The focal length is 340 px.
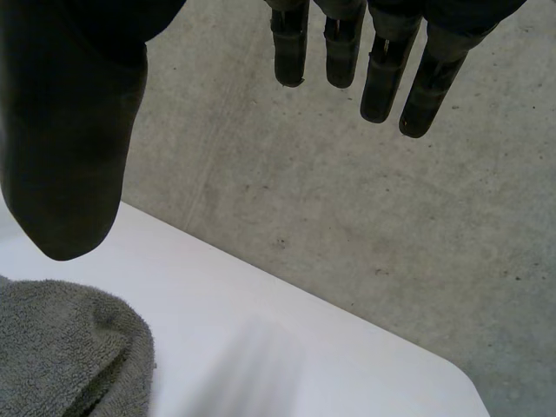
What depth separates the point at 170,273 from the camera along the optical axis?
58.8 centimetres

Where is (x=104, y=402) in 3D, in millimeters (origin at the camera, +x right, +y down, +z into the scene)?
(-134, 155, 266)

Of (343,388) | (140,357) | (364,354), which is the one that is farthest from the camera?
(364,354)

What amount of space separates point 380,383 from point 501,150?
0.452 metres

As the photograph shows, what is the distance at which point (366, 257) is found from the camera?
0.693 m

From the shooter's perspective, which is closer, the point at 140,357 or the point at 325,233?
the point at 140,357

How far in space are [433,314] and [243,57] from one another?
637 mm

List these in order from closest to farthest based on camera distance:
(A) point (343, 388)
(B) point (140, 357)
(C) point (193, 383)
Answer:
(B) point (140, 357) < (C) point (193, 383) < (A) point (343, 388)

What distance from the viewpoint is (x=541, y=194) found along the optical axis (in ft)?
1.985

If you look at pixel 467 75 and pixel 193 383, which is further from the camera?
pixel 467 75

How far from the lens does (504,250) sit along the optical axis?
2.081 ft

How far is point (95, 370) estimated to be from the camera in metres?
0.258

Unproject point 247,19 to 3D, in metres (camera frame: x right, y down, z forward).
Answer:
(-0.054, -0.363, 0.664)

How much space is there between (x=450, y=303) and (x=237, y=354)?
0.451 m

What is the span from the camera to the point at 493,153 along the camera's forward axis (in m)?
0.610

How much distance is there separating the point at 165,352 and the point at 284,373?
0.159 m

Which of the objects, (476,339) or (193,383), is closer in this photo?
(193,383)

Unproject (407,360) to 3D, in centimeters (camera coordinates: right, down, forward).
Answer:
(24.2, 28.5, 62.3)

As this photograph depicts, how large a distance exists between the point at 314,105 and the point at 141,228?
0.426m

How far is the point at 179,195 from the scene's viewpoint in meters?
0.760

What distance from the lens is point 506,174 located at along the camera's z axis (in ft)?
2.006

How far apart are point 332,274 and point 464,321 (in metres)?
0.272

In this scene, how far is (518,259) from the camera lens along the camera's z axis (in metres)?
0.632
